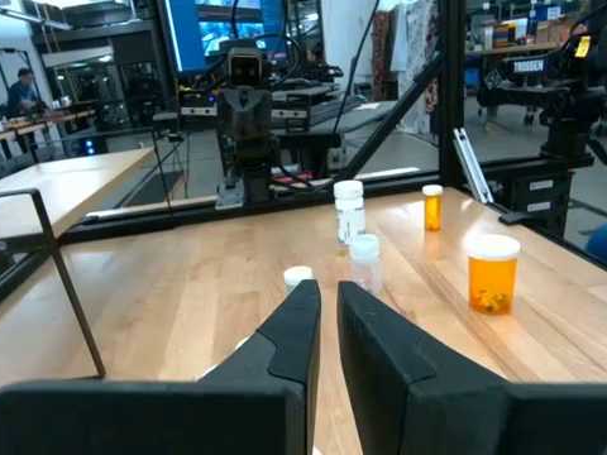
In the comparison between pixel (286, 180) and pixel (190, 120), the closer to the camera is pixel (190, 120).
In the comparison between pixel (205, 230) and pixel (538, 209), the closer to the camera is pixel (205, 230).
In the comparison between pixel (182, 259) and pixel (559, 272), the closer to the camera is pixel (559, 272).
From the viewpoint of this photo, pixel (390, 207) is 70 centimetres away.
The real-world distance between pixel (538, 209) and pixel (190, 120) is approximately 67 centimetres.
